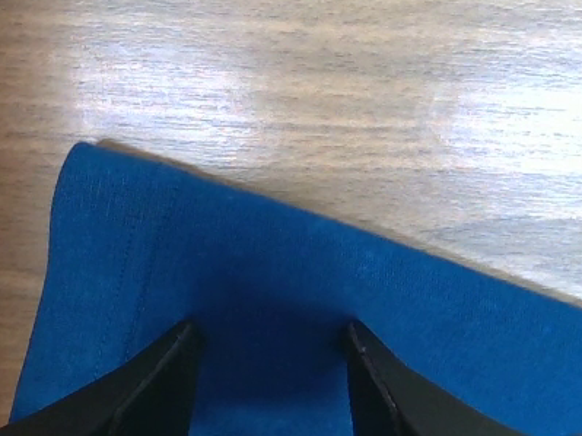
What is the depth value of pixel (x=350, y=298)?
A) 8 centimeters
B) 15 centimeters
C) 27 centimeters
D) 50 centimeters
B
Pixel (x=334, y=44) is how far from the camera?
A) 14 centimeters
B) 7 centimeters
A
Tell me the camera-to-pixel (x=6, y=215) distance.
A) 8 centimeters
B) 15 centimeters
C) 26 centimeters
B
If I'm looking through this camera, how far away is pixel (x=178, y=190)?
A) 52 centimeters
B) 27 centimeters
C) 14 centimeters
C
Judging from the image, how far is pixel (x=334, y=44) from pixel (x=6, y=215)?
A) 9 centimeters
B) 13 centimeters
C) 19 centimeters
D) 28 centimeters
A
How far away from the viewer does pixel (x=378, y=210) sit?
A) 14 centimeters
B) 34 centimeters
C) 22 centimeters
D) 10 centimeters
A
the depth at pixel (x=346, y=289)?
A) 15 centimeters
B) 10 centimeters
A
